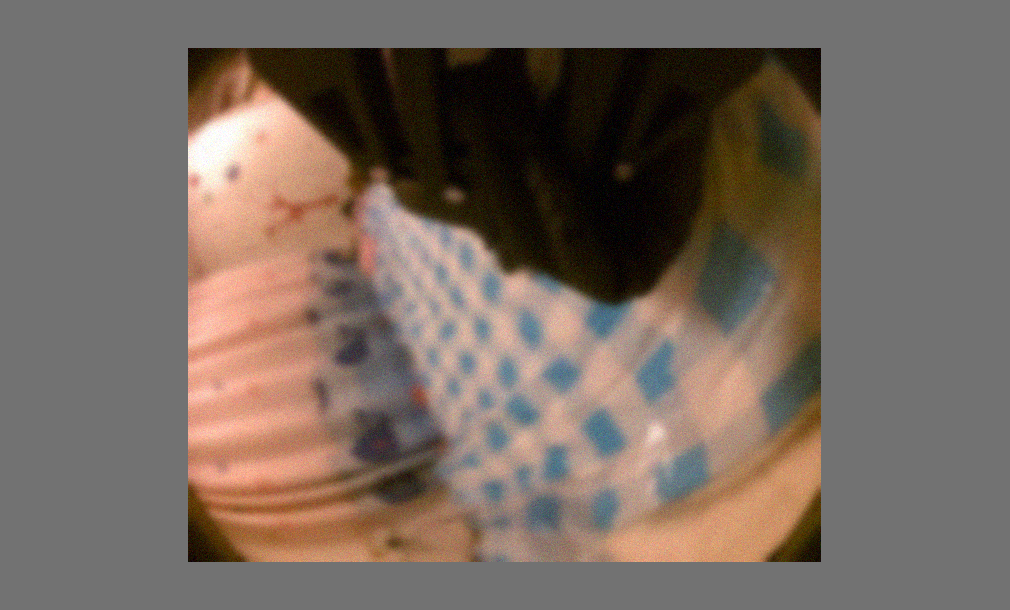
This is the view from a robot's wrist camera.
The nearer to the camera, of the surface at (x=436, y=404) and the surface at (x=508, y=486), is the surface at (x=508, y=486).
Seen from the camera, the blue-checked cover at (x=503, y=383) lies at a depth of 0.426 metres.
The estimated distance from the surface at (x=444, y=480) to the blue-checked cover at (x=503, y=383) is 0.418 metres.
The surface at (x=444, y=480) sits 0.547 metres from the camera.
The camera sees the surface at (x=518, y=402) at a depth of 0.373 metres.
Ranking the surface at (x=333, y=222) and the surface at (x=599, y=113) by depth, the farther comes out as the surface at (x=333, y=222).
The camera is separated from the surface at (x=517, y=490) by 0.363 metres.
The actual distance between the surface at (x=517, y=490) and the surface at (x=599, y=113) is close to 0.515 metres.
